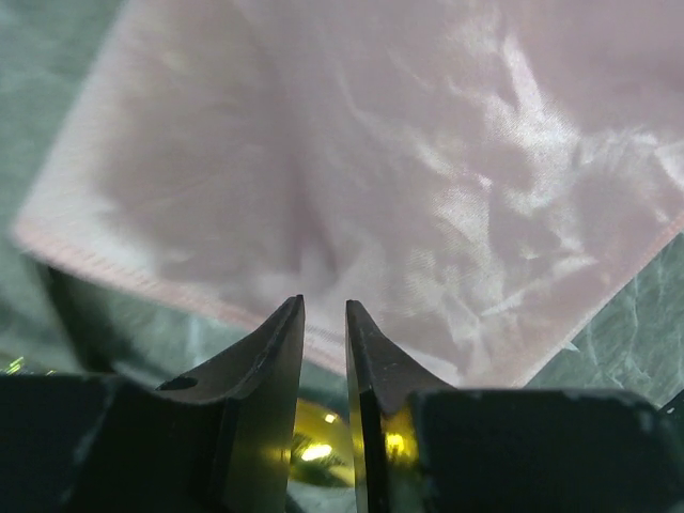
- estimated 3D distance, the spot at pixel 356,46 to the spot at pixel 656,191: 6.3 inches
- depth to the spot at pixel 656,191: 7.7 inches
- the spot at pixel 131,308 z-depth: 6.3 inches
- farthest of the spot at pixel 606,191 and the spot at pixel 115,221: the spot at pixel 606,191
- the spot at pixel 372,293 compared to the spot at pixel 356,46, nearer: the spot at pixel 356,46
- the spot at pixel 122,366 depth from viewpoint: 6.6 inches
- range the spot at pixel 372,293 to the spot at pixel 606,191: 4.6 inches
- the spot at pixel 122,366 to the spot at pixel 115,221 dist: 2.4 inches
